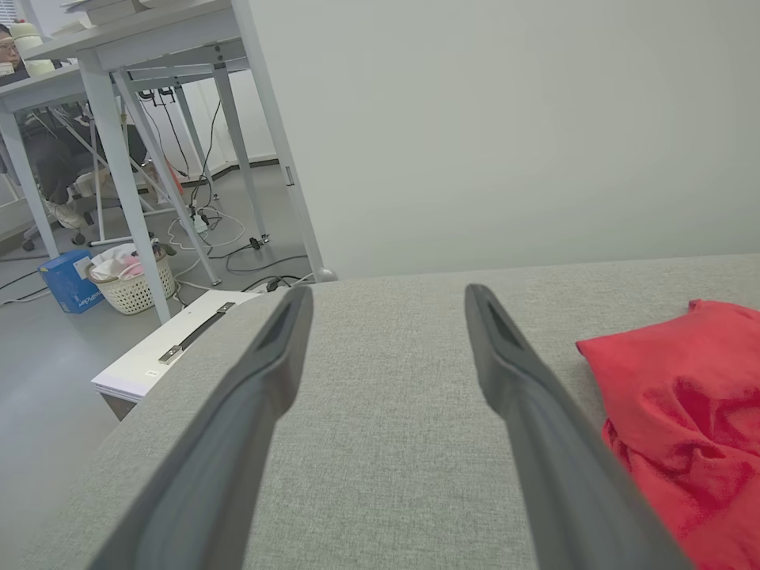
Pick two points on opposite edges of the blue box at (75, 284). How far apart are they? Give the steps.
True size ~ 21.1 cm
Opposite edges: (60, 255), (88, 308)
Apparent size = sqrt((88 - 60)**2 + (308 - 255)**2) = 60 px
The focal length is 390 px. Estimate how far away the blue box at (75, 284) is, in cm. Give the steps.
Distance from the camera = focal length * true size / apparent size = 390 * 21.1 / 60 = 137.2 cm
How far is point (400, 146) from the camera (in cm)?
61.6
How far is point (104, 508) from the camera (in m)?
0.265
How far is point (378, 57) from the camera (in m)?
0.556
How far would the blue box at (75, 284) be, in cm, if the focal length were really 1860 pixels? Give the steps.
Distance from the camera = focal length * true size / apparent size = 1860 * 21.1 / 60 = 654.1 cm
